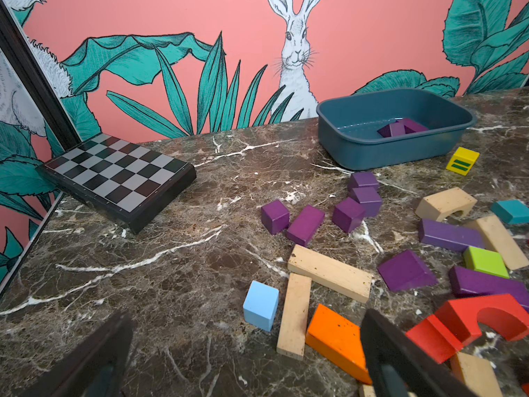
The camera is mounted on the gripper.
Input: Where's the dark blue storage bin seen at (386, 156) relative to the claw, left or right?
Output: right
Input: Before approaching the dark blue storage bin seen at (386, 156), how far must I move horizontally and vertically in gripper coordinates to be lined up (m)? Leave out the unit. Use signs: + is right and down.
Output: 0.239, 0.043
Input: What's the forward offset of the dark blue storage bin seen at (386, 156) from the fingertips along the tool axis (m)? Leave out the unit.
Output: 0.311
